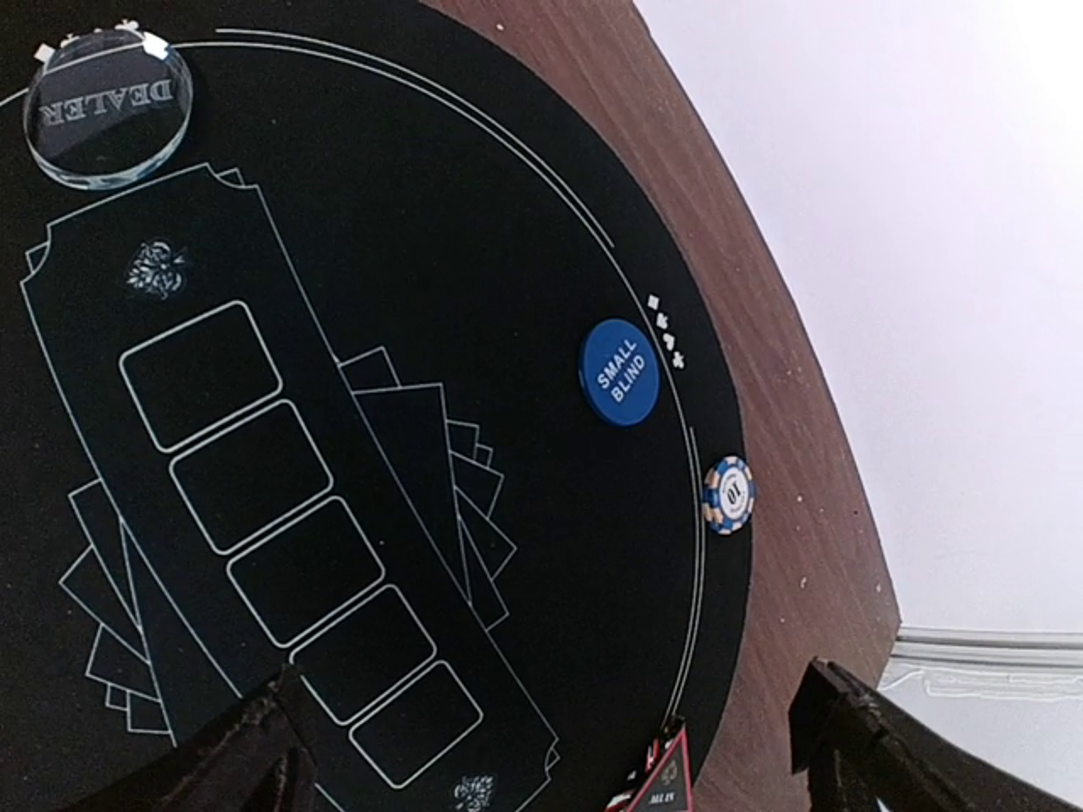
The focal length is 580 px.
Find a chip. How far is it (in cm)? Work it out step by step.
Location: (728, 486)
Edges: (729, 457), (729, 533)
Size in pixels = 533 - 457 = 76 px
Physical size: about 4.1 cm
Depth = focal length * physical size / size in pixels = 580 * 4.1 / 76 = 31.3 cm
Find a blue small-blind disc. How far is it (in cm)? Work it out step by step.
Location: (618, 362)
Edges: (620, 320), (620, 425)
Size in pixels = 425 - 320 = 105 px
Physical size: about 4.8 cm
Depth = focal length * physical size / size in pixels = 580 * 4.8 / 105 = 26.5 cm
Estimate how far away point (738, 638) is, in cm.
30.0
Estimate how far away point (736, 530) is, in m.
0.307
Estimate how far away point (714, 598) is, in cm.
29.0
